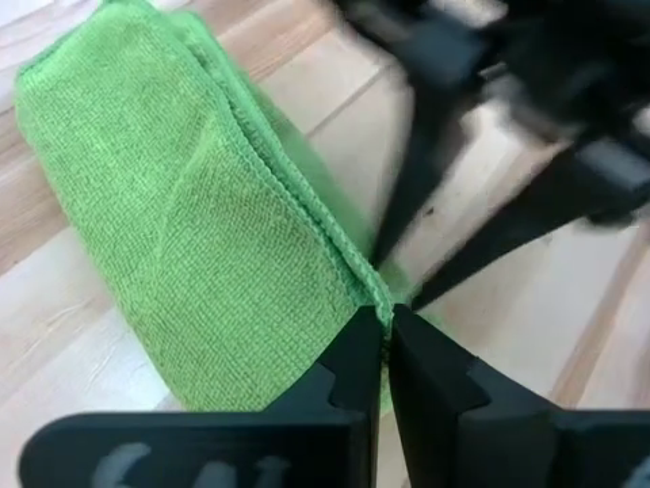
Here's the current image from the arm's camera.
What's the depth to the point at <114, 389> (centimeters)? 16.6 cm
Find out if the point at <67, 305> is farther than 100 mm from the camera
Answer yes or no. yes
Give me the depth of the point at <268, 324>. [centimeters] 15.9 cm
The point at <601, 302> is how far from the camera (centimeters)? 20.1 cm
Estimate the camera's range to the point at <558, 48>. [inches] 4.8 in
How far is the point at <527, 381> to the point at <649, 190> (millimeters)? 96 mm
